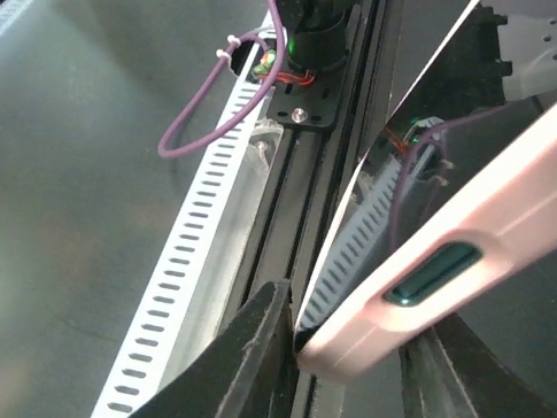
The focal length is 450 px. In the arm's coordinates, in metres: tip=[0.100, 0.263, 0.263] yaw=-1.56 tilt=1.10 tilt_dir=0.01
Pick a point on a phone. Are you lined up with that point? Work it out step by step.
Phone: at (556, 175)
Spot straight below the gripper: below the image
Offset right in the image ≈ 0.020 m
Offset up in the image ≈ -0.009 m, ignoring height (the point only appears above the landing spot because of the viewpoint)
Image right, in the arm's axes = (cos(yaw), sin(yaw)) = (cos(-1.56), sin(-1.56)) = (0.011, -1.000)
Image up, in the arm's axes = (-sin(yaw), cos(yaw)) = (1.000, 0.011)
Move = offset right * image right + offset up * image up = 0.020 * (0.011, -1.000) + (-0.009) * (1.000, 0.011) = (-0.009, -0.020) m
Target = tip + move = (0.100, 0.263) + (-0.009, -0.020) = (0.091, 0.243) m
Length of the move = sqrt((-0.009)^2 + (-0.020)^2) = 0.022 m
Lined up (within 0.02 m)? 0.022 >= 0.02, so no
